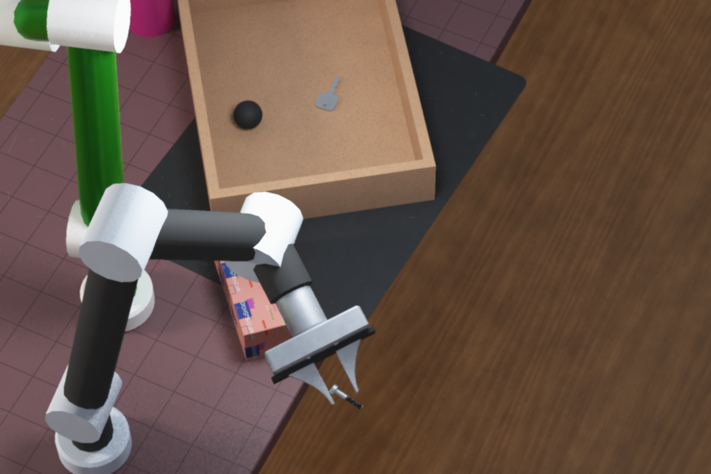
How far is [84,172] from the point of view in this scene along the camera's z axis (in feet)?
7.915

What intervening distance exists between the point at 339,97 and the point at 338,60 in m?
0.067

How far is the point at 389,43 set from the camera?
112.70 inches

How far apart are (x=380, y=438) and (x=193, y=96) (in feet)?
2.630

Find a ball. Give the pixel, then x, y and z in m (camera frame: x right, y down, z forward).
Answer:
[247,114], at (-0.147, -0.168, 2.767)

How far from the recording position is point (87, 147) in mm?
2384

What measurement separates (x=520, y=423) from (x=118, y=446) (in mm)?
1000

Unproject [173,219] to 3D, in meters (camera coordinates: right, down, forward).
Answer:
(-0.190, -0.018, 2.116)

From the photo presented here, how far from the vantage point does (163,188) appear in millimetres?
2744

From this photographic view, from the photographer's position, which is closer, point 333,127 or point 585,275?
point 333,127

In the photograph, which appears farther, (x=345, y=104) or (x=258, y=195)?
(x=345, y=104)

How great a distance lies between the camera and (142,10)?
9.358 feet

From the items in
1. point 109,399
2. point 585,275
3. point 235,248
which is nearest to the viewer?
point 235,248

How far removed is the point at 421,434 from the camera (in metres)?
3.296

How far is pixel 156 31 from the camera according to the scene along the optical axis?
2891mm

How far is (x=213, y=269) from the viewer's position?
266.7 cm

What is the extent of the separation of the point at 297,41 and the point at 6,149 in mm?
440

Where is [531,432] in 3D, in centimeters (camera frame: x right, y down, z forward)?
(28.7, 31.9, 329.5)
